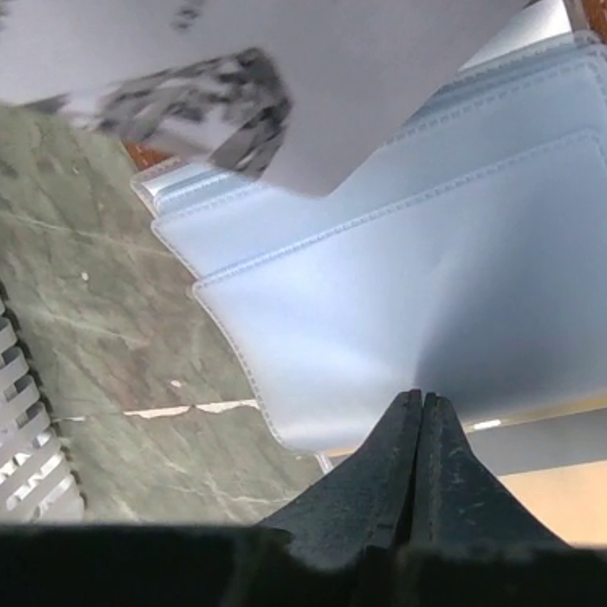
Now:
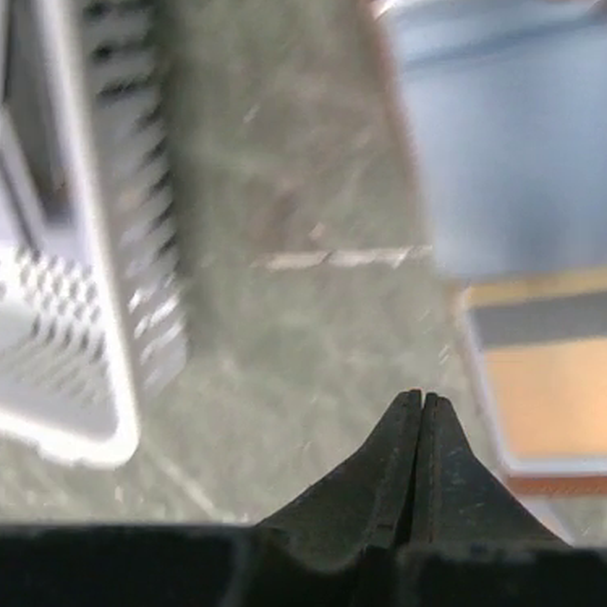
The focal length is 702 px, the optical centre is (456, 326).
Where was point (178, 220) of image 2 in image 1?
[40, 384]
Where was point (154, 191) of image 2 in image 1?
[7, 359]
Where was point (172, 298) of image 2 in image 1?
[54, 455]
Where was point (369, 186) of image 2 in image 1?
[213, 338]
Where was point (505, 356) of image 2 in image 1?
hidden
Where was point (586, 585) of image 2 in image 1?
on the gripper
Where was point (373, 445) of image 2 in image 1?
on the gripper
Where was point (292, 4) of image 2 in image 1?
[93, 169]
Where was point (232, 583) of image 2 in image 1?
on the gripper
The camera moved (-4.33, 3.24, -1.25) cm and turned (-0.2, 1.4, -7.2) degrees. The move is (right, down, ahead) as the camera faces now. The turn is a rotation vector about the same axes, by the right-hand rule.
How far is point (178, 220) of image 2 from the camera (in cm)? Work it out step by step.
Same point in image 1: (40, 384)
Lens distortion: small
With the camera's turn undone = (40, 384) rotated by (0.2, -1.4, 7.2) degrees = (13, 328)
Parallax in x = 13 - 178 = -165 px
Pixels from centre = 13 - 456 = -443 px
Depth = (focal length · move right - pixels from centre · move ahead) / parallax = (702 · (-4.33) - (-443) · (-1.25)) / (-165) = (-3039.66 - 553.75) / (-165) = -3593.41 / (-165) = 21.8 cm
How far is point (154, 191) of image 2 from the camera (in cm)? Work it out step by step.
Same point in image 1: (7, 359)
Lens distortion: small
With the camera's turn undone = (7, 359) rotated by (0.2, -1.4, 7.2) degrees = (-18, 299)
Parallax in x = -18 - 154 = -172 px
Pixels from centre = -18 - 456 = -474 px
Depth = (focal length · move right - pixels from centre · move ahead) / parallax = (702 · (-4.33) - (-474) · (-1.25)) / (-172) = (-3039.66 - 592.5) / (-172) = -3632.16 / (-172) = 21.1 cm
